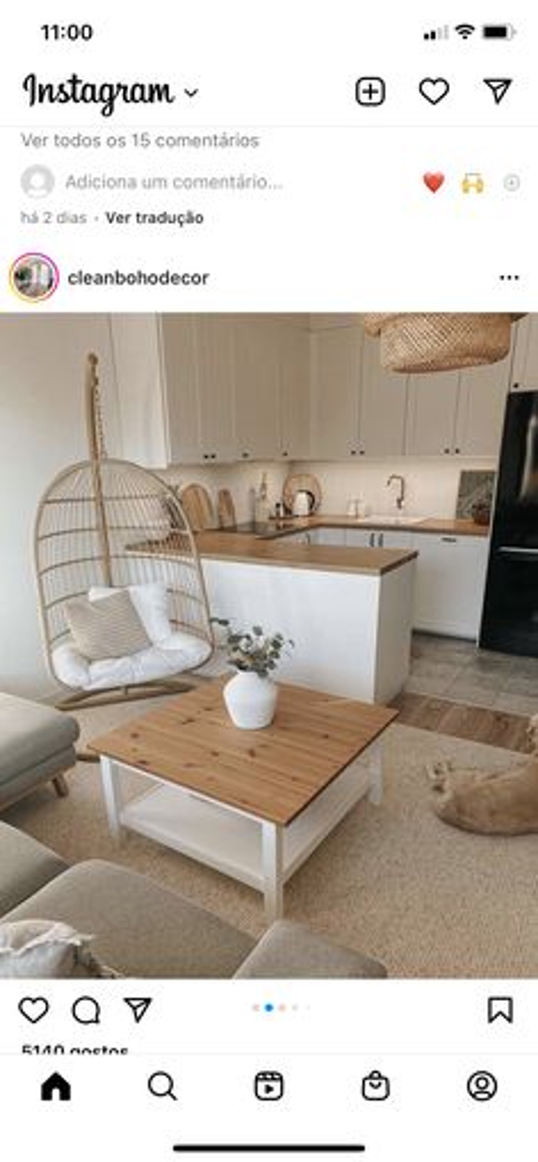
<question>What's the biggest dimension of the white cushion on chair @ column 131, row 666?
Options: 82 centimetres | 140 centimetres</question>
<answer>82 centimetres</answer>
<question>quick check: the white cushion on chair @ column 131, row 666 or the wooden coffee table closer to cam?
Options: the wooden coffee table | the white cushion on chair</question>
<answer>the wooden coffee table</answer>
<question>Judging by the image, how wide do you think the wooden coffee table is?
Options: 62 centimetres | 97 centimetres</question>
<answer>97 centimetres</answer>
